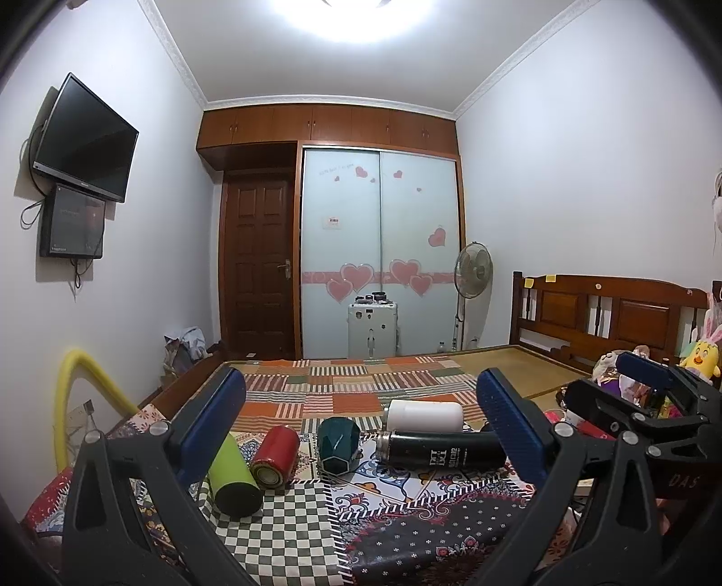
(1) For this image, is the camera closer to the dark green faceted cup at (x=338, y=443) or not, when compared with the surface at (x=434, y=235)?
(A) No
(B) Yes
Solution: B
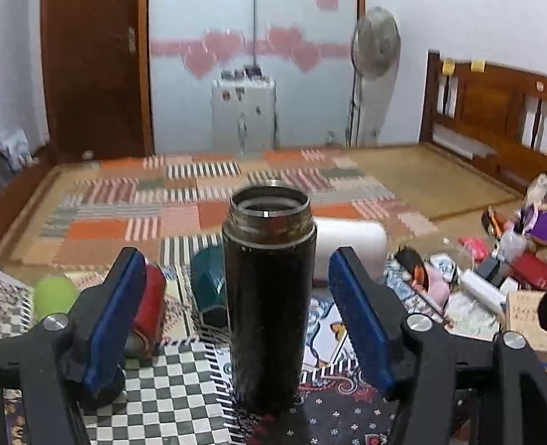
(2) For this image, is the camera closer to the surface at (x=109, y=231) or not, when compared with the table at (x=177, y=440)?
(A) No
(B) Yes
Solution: A
